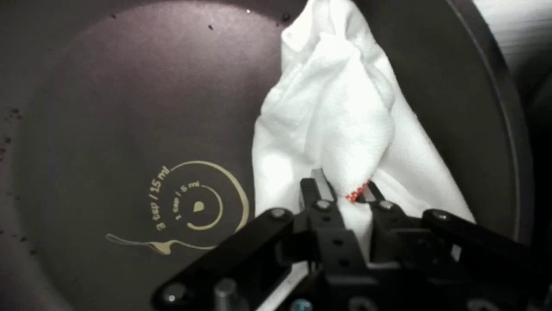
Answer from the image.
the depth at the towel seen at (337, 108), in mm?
140 millimetres.

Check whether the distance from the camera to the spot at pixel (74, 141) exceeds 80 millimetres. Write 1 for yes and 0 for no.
1

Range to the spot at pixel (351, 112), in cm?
13.7 centimetres.

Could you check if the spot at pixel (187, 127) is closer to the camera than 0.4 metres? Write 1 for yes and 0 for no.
1

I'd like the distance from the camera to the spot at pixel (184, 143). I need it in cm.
18.7 centimetres.

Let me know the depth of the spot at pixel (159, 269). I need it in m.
0.206 metres.

